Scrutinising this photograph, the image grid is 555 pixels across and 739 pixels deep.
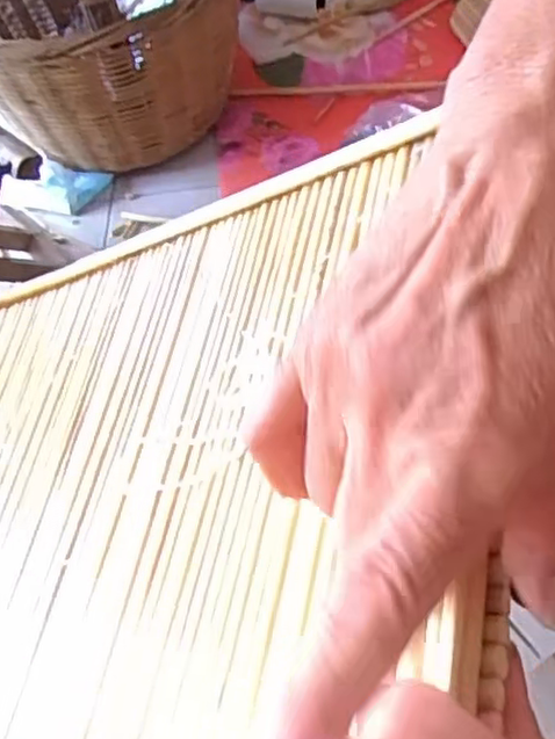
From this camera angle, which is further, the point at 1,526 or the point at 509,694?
the point at 1,526

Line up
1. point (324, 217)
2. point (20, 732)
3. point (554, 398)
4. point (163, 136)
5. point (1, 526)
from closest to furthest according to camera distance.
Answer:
point (554, 398) < point (20, 732) < point (324, 217) < point (1, 526) < point (163, 136)

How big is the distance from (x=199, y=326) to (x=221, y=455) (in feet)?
0.30

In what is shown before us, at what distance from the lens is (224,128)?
102.0 cm

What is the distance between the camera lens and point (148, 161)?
0.99m

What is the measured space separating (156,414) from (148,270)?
11.3 cm

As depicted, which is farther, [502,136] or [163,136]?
[163,136]

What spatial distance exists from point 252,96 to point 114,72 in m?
0.26

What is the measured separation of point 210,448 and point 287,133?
774 millimetres

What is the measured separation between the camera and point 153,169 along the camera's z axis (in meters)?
1.00

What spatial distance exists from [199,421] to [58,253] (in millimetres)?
690

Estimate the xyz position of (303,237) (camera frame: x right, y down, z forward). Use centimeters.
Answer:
(1.2, -6.3, 35.2)

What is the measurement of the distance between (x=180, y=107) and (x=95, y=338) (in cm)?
57.7

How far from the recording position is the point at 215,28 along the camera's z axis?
89.8cm

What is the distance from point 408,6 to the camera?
1.12 meters

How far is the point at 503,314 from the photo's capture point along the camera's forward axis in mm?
160

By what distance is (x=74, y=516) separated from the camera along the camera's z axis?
0.37 m

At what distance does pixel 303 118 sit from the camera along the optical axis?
3.377 feet

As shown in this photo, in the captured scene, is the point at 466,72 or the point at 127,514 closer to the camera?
the point at 466,72

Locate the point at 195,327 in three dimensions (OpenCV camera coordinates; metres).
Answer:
(-0.040, -0.021, 0.379)

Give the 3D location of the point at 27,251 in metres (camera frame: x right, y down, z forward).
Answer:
(-0.313, -0.150, 0.962)

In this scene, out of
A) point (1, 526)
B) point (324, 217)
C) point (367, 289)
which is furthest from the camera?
point (1, 526)

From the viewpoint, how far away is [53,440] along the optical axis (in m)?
0.42
